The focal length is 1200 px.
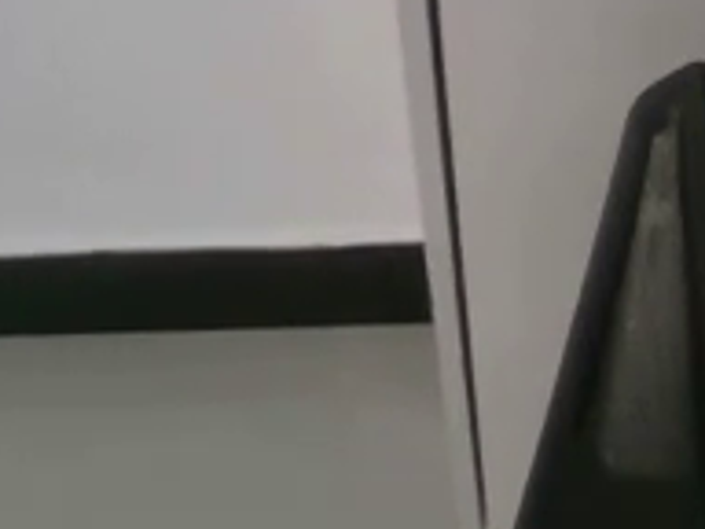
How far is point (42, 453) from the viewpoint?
84.0 cm

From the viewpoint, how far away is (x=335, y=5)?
691 mm

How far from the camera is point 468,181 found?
1.312ft

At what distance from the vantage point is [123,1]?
70.5 cm

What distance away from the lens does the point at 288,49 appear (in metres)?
0.715

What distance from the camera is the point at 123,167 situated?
792mm

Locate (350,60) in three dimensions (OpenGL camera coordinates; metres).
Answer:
(0.001, 0.121, -0.717)

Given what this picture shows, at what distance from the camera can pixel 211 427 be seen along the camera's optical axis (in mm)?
830

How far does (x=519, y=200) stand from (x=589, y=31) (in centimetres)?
7.0

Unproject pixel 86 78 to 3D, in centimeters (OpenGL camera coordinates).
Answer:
(-15.1, 11.1, -74.6)

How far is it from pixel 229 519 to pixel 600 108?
0.481 metres

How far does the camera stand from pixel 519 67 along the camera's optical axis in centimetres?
36.7

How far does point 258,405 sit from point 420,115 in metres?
0.482

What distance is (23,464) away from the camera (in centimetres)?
83.7

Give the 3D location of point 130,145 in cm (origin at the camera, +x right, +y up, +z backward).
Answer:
(-13.1, 7.5, -77.7)

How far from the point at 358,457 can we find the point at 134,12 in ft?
1.006
